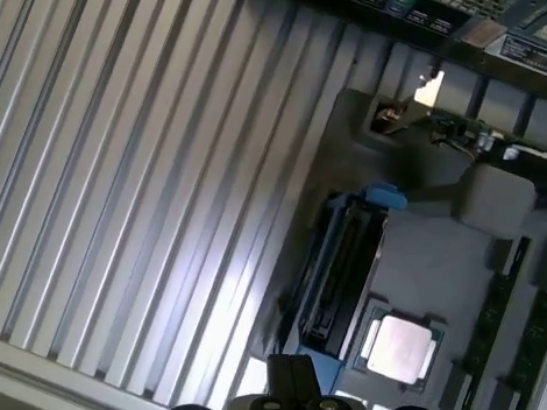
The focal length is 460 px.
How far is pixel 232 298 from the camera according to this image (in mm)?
354

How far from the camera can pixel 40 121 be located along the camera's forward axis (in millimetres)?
349

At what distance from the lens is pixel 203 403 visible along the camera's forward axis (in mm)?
356

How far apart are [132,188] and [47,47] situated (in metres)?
0.131

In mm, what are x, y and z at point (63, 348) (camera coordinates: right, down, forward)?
(-164, 112, 352)

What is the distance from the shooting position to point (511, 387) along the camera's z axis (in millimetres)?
346

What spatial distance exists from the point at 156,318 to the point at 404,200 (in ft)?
0.774

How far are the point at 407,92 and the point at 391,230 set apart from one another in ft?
0.354

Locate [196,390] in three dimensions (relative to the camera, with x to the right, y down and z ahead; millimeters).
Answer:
(-60, 144, 355)

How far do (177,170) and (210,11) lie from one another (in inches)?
5.04

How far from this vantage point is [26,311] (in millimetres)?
350

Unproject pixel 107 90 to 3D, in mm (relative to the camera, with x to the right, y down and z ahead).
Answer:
(-130, -90, 350)

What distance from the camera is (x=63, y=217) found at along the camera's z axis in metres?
0.350

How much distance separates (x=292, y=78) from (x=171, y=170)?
11.8 cm

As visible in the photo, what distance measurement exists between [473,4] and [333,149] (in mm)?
133

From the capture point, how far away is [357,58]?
0.357 m

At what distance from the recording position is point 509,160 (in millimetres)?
287

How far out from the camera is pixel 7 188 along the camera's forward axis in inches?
13.73
